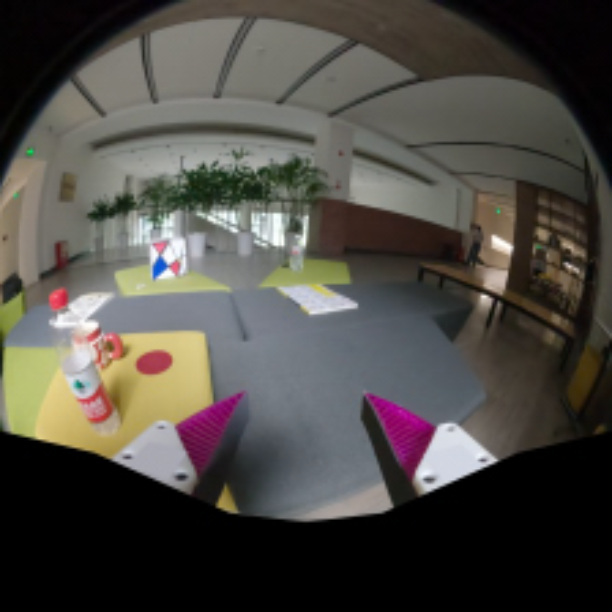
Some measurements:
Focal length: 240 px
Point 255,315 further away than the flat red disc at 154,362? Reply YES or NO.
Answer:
YES.
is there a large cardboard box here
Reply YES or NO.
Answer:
NO.
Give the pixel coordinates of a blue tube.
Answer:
Blue tube not visible.
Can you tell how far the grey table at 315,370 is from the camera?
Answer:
~0.556 m.
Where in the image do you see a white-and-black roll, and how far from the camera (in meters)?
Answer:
No white-and-black roll in view.
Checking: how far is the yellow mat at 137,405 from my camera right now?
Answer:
~0.311 m.
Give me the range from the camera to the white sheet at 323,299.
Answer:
~1.023 m.
